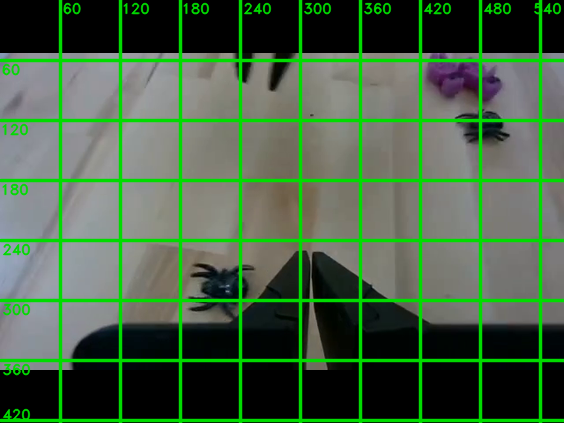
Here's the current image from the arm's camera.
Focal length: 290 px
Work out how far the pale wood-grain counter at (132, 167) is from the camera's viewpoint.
about 171 millimetres

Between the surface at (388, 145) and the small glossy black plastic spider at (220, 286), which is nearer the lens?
the small glossy black plastic spider at (220, 286)

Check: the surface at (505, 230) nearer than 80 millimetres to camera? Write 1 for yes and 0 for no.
0

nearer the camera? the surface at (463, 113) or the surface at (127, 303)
the surface at (127, 303)

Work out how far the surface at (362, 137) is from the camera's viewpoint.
about 182 millimetres

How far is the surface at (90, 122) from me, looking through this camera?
about 187 millimetres

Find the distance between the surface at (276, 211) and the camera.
about 158 millimetres

